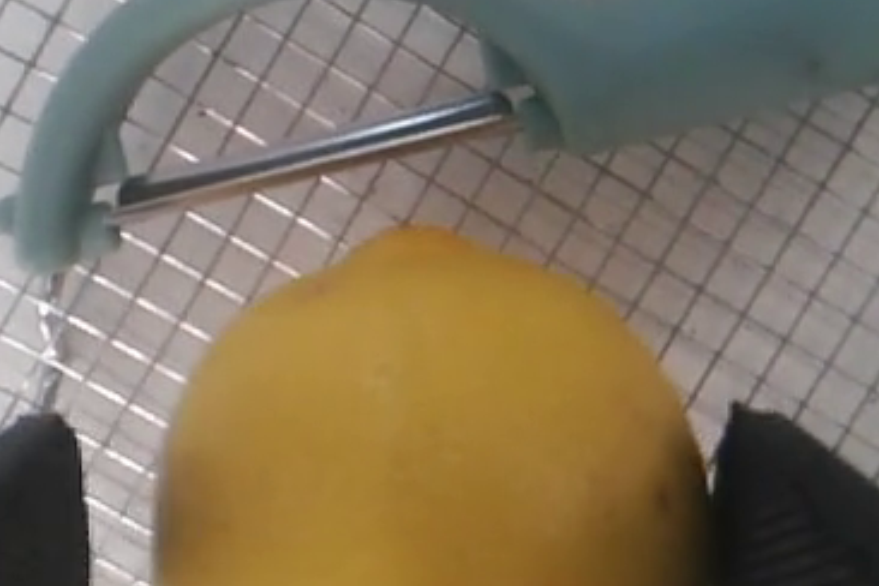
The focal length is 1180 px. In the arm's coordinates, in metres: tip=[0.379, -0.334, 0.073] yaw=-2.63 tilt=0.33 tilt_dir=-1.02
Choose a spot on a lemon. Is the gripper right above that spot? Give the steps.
Lemon: pixel (435, 524)
Where the gripper would land: (402, 497)
Error right in the image ~ 0.003 m
Error up in the image ~ 0.004 m
Image right, in the arm's axes = (cos(yaw), sin(yaw)) = (cos(-2.63), sin(-2.63)) = (-0.872, -0.490)
Image up, in the arm's axes = (-sin(yaw), cos(yaw)) = (0.490, -0.872)
Move = error right * image right + error up * image up = 0.003 * (-0.872, -0.490) + 0.004 * (0.490, -0.872) = (-0.001, -0.005) m
Target = tip + move = (0.379, -0.334) + (-0.001, -0.005) = (0.378, -0.339) m
Distance to move = sqrt((-0.001)**2 + (-0.005)**2) = 0.005 m
Lined up (within 0.02 m)? 0.005 < 0.02, so yes
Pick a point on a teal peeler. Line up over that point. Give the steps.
Teal peeler: pixel (776, 20)
Where the gripper would land: (402, 497)
Error right in the image ~ 0.042 m
Error up in the image ~ 0.050 m
Image right, in the arm's axes = (cos(yaw), sin(yaw)) = (cos(-2.63), sin(-2.63)) = (-0.872, -0.490)
Image up, in the arm's axes = (-sin(yaw), cos(yaw)) = (0.490, -0.872)
Move = error right * image right + error up * image up = 0.042 * (-0.872, -0.490) + 0.050 * (0.490, -0.872) = (-0.012, -0.064) m
Target = tip + move = (0.379, -0.334) + (-0.012, -0.064) = (0.367, -0.398) m
Distance to move = sqrt((-0.012)**2 + (-0.064)**2) = 0.065 m
Lined up before the move (within 0.02 m)? 0.065 >= 0.02, so no
